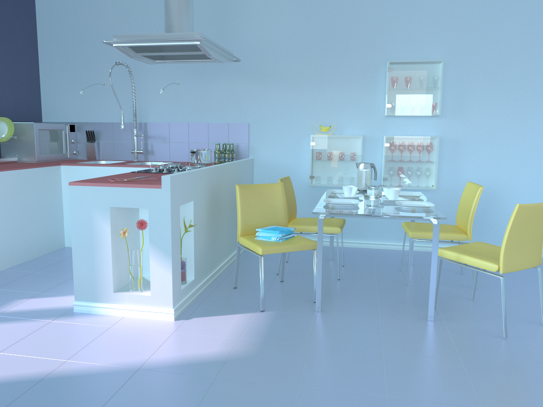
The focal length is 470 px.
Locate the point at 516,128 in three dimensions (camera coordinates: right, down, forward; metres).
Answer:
(2.05, -0.63, 3.95)

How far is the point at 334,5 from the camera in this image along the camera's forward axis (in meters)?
4.08

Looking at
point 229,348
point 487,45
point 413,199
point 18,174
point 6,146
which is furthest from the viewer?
point 6,146

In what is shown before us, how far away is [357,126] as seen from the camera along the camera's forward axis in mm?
4188

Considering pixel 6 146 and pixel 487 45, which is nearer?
pixel 487 45

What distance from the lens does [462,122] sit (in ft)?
13.2

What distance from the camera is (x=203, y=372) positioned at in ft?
6.69

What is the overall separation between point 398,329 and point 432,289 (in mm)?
307

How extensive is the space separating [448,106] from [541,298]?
77.6 inches

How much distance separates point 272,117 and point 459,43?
1704 mm

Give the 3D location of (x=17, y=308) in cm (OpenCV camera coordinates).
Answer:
(-149, 61, 276)

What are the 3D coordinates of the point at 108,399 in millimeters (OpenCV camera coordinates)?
(-632, 761, 1827)

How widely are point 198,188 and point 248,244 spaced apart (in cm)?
47

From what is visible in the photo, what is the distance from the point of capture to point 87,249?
104 inches

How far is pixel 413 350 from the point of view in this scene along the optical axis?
2.27 metres

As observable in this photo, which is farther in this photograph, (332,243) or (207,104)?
(207,104)

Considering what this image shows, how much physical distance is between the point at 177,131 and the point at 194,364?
2.82 metres

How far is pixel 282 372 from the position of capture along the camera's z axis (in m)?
2.04

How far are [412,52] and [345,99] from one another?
26.9 inches

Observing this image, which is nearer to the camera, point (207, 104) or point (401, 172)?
point (401, 172)

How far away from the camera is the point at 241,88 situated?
4333 millimetres

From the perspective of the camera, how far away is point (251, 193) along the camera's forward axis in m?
3.09

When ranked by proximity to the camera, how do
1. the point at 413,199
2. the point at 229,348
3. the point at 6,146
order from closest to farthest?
the point at 229,348
the point at 413,199
the point at 6,146
